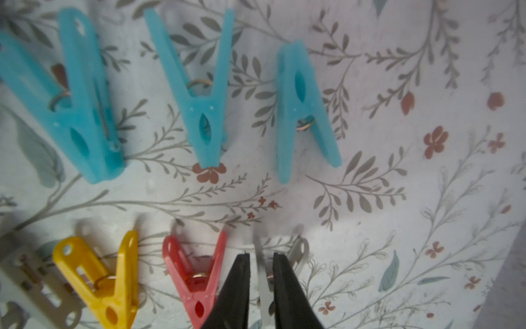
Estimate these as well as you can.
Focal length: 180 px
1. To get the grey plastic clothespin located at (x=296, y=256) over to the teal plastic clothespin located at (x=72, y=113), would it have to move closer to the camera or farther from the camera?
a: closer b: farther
a
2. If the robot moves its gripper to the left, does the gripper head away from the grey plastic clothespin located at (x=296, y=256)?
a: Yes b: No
a
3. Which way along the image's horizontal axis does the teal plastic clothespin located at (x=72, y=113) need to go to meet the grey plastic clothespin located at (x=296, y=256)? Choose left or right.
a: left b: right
b
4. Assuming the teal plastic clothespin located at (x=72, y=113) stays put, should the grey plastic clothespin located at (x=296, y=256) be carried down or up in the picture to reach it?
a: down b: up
b
